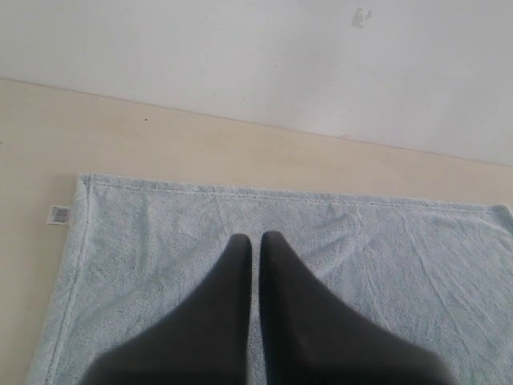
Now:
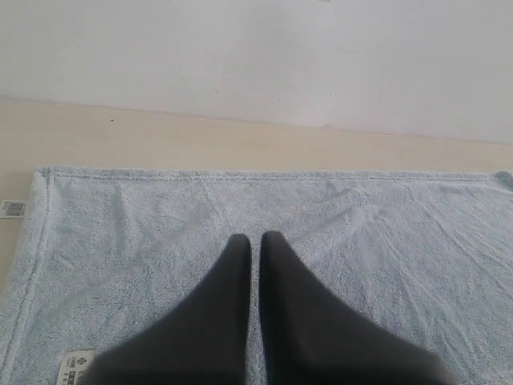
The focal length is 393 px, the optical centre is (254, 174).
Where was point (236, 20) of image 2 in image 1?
[269, 39]
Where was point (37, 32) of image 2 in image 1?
[85, 36]
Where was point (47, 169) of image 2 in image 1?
[88, 177]
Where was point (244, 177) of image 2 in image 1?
[255, 195]
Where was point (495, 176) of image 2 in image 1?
[493, 209]
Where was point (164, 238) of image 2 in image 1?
[178, 257]
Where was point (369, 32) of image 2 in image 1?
[397, 58]
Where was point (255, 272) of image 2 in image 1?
on the gripper
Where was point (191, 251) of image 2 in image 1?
[198, 273]
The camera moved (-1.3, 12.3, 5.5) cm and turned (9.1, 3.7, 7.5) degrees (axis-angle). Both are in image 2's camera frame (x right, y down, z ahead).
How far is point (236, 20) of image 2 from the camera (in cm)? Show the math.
Match in image 1: (269, 39)
Lens distortion: small
Without the rotation = (269, 39) rotated by (-9.1, -3.7, -7.5) degrees = (230, 106)
Shift in y = 106 − 20 = 86 px
Pixels from centre = 106 − 174 = -68 px
Depth = (focal length × move down − pixels from centre × move ahead) ÷ shift = (393 × 12.3 − (-68) × 5.5) ÷ 86 = (4833.9 − (-374)) ÷ 86 = 5207.9 ÷ 86 = 60.6 cm
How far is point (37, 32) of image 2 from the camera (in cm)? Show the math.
Match in image 1: (85, 36)
Lens distortion: small
Without the rotation = (85, 36) rotated by (-9.1, -3.7, -7.5) degrees = (49, 124)
Shift in y = 124 − 32 = 92 px
Pixels from centre = 124 − 174 = -50 px
Depth = (focal length × move down − pixels from centre × move ahead) ÷ shift = (393 × 12.3 − (-50) × 5.5) ÷ 92 = (4833.9 − (-275)) ÷ 92 = 5108.9 ÷ 92 = 55.5 cm
